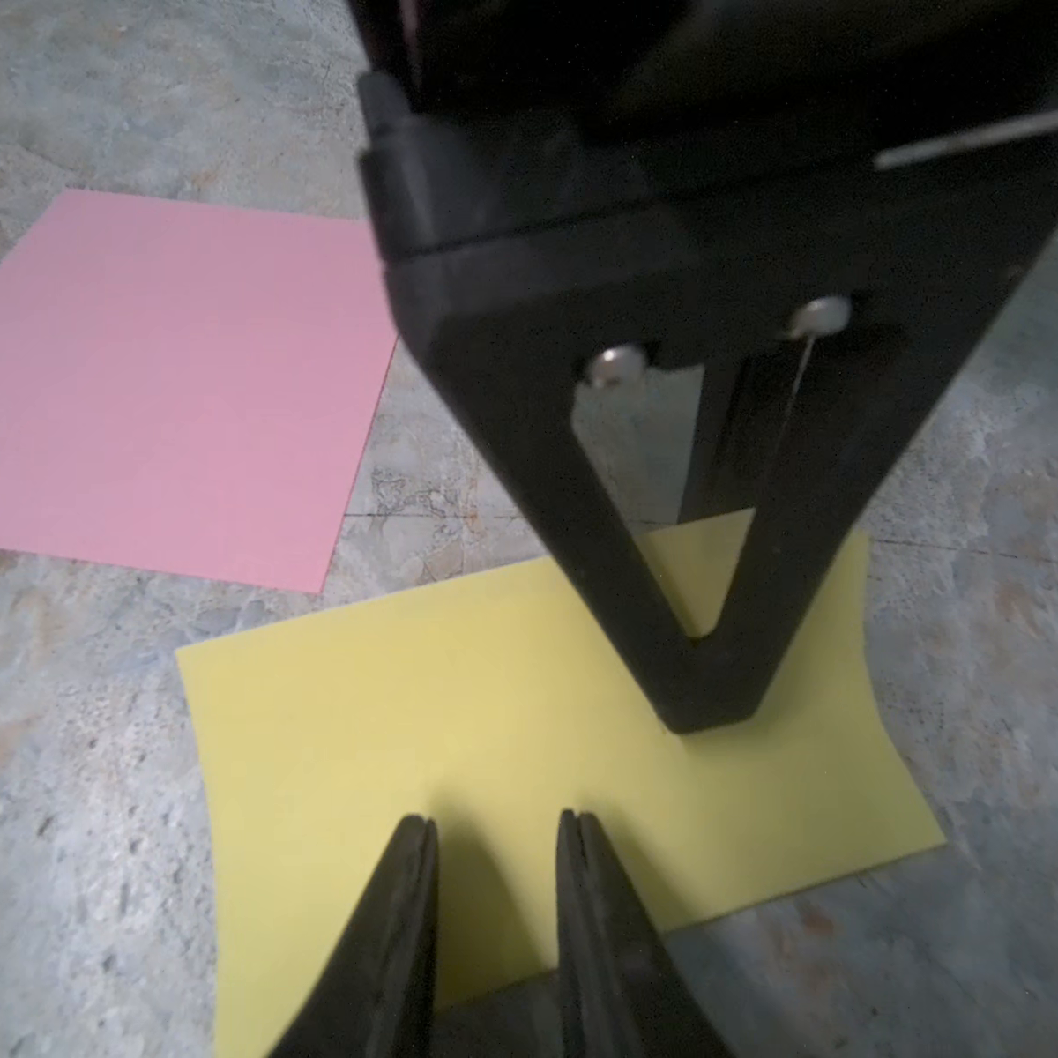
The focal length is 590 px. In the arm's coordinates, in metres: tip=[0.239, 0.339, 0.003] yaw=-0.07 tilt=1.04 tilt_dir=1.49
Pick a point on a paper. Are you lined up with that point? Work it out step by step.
Paper: pixel (133, 409)
Spot straight below the gripper: (490, 862)
Offset right in the image ≈ -0.090 m
Offset up in the image ≈ 0.093 m
Image right, in the arm's axes = (cos(yaw), sin(yaw)) = (cos(-0.07), sin(-0.07)) = (0.998, -0.070)
Image up, in the arm's axes = (-sin(yaw), cos(yaw)) = (0.070, 0.998)
Move = offset right · image right + offset up · image up = -0.090 · (0.998, -0.070) + 0.093 · (0.070, 0.998) = (-0.083, 0.099) m
New position = tip + move = (0.239, 0.339) + (-0.083, 0.099) = (0.156, 0.438) m
Distance to move = √((-0.083)² + 0.099²) = 0.129 m
Lined up (within 0.02 m)? 0.129 ≥ 0.02, so no
